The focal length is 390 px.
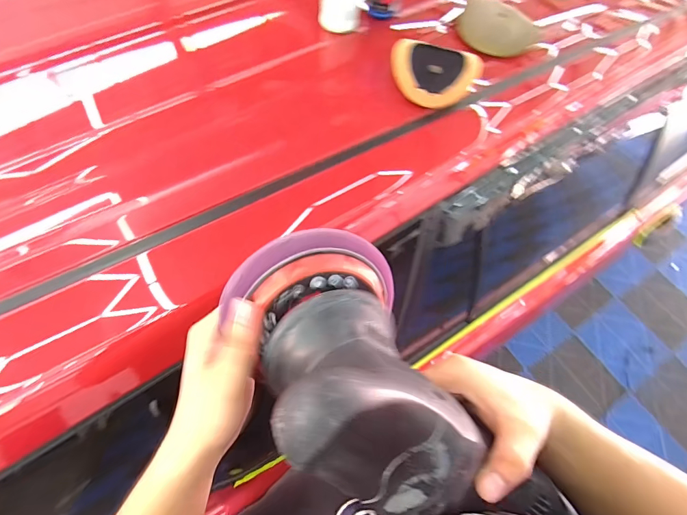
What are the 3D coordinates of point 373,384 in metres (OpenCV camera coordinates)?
(0.015, 0.064, 0.195)

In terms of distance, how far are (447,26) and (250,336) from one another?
2.311ft

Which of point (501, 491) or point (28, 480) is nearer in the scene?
point (501, 491)

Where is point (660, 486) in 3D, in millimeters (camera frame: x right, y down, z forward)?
(228, 165, 279)

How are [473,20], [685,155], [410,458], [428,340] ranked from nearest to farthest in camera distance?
[410,458] < [473,20] < [428,340] < [685,155]

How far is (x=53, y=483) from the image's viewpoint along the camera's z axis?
3.502 ft

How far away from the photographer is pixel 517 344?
2.31 metres

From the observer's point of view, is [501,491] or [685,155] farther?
[685,155]

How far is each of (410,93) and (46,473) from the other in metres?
1.32

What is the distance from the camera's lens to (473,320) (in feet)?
3.16

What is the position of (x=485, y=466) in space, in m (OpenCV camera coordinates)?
(0.089, 0.130, 0.242)

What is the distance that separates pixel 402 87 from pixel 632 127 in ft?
2.56

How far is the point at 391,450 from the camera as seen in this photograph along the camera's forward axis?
0.694ft

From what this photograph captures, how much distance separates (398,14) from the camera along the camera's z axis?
0.71 m

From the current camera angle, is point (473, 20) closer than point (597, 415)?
Yes

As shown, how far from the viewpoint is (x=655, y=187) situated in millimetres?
1229

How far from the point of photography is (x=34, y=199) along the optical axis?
50.7cm

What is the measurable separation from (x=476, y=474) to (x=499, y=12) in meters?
0.74

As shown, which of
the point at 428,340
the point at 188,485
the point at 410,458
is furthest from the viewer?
the point at 428,340

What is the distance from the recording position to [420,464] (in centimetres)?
21.6

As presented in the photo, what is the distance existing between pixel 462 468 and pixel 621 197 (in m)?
1.19

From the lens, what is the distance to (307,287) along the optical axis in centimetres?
28.6
